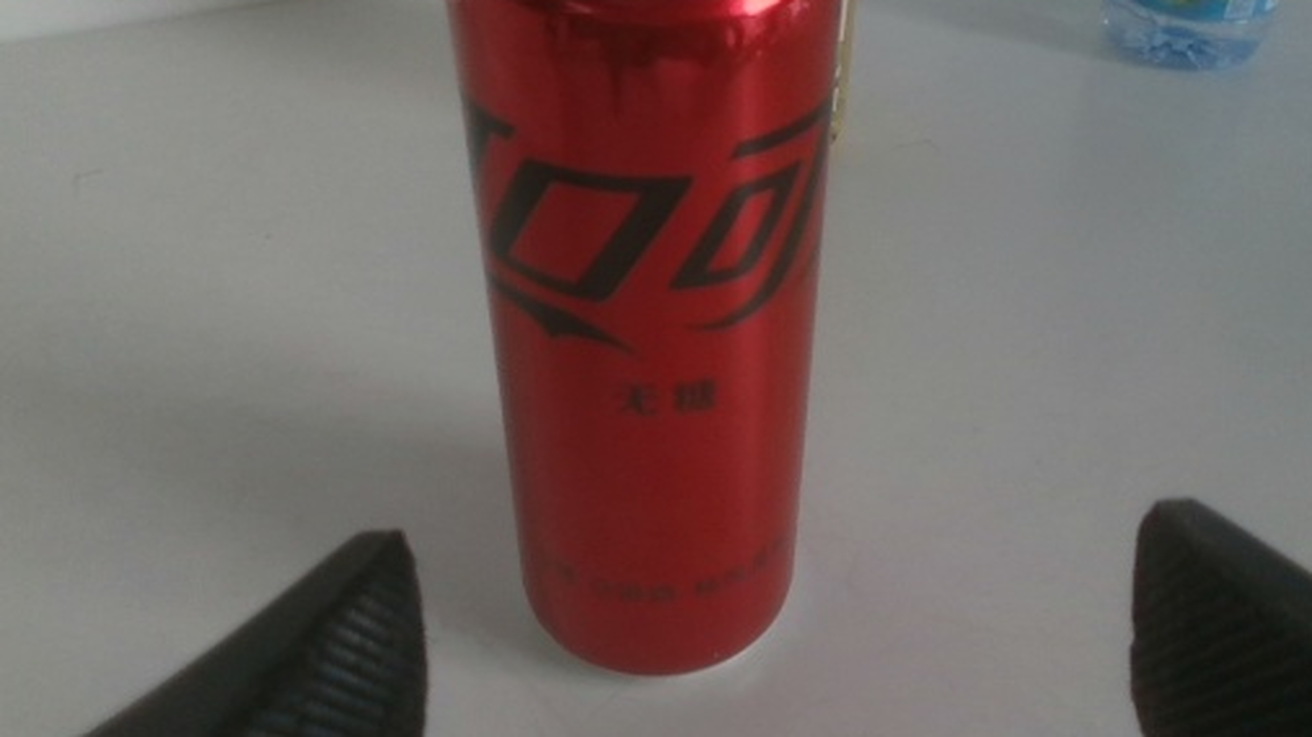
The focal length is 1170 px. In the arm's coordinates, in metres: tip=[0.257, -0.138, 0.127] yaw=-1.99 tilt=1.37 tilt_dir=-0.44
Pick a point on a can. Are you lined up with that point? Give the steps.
Can: pixel (648, 252)
Where the gripper would land if lowered vertically: below the picture
Gap right in the picture ≈ -0.017 m
Gap up in the picture ≈ 0.054 m
Picture right, in the arm's axes = (cos(yaw), sin(yaw)) = (cos(-1.99), sin(-1.99)) = (-0.407, -0.913)
Picture up, in the arm's axes = (-sin(yaw), cos(yaw)) = (0.913, -0.407)
Move = gap right × picture right + gap up × picture up = -0.017 × (-0.407, -0.913) + 0.054 × (0.913, -0.407) = (0.056, -0.006) m
New position = tip + move = (0.257, -0.138) + (0.056, -0.006) = (0.313, -0.144) m
Length of the move = √(0.056² + (-0.006)²) = 0.056 m
Lined up (within 0.02 m)? 0.056 ≥ 0.02, so no
